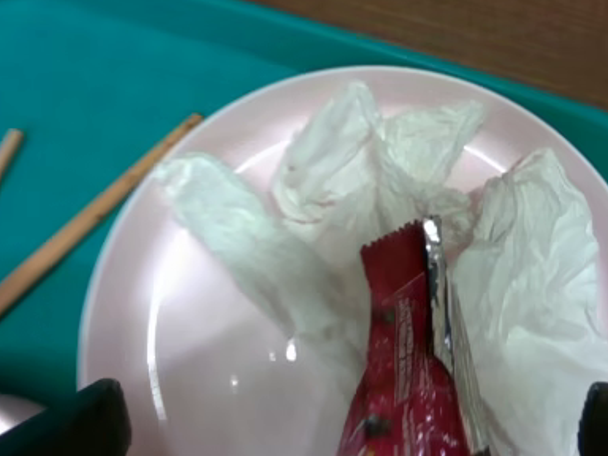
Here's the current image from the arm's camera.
<question>Distance of the point at (53, 26) relative to the point at (393, 160)? (Unit: centimetres) A rough figure will do. Format: JSON</question>
<answer>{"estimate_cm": 14}</answer>
<question>How far away does the point at (345, 273) sit from the point where this was shot? (Unit: centimetres) A rough figure will do. Format: JSON</question>
<answer>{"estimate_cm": 18}</answer>
<question>Along the viewing direction, how far away is the point at (53, 26)? (Unit: centimetres) A rough figure will do. Format: JSON</question>
<answer>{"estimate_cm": 21}</answer>
